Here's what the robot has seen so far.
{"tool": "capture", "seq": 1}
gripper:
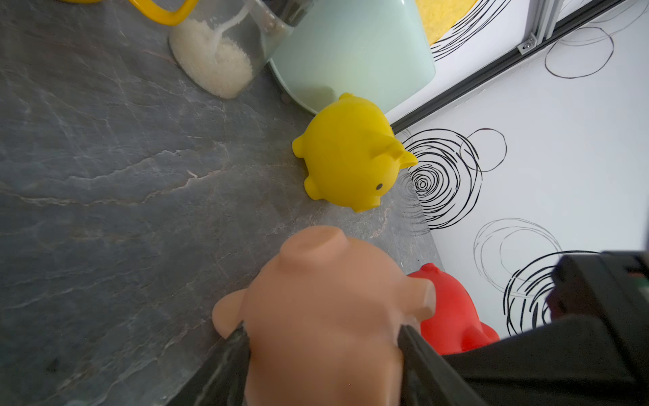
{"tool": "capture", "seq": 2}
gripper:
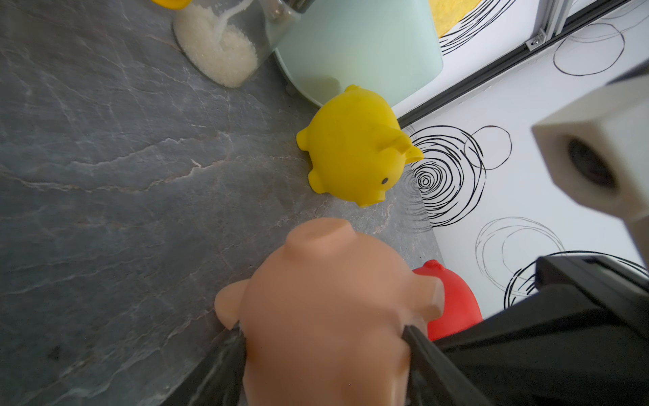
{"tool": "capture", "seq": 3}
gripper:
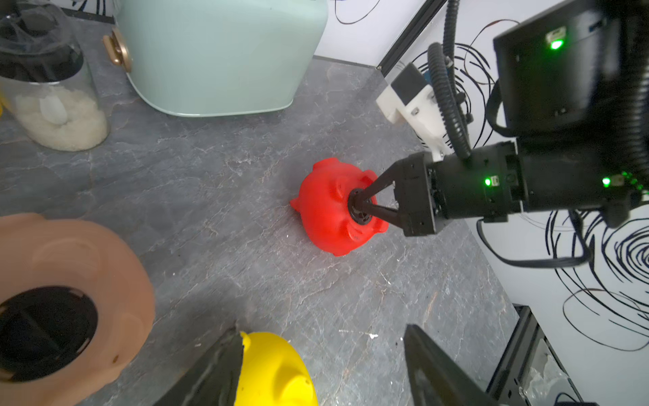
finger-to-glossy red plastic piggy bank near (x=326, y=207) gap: 18.1 centimetres.
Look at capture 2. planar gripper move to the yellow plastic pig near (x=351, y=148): Right by 2.8 centimetres, up by 3.5 centimetres.
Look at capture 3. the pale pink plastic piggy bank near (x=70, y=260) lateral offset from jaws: Left by 14.6 centimetres.
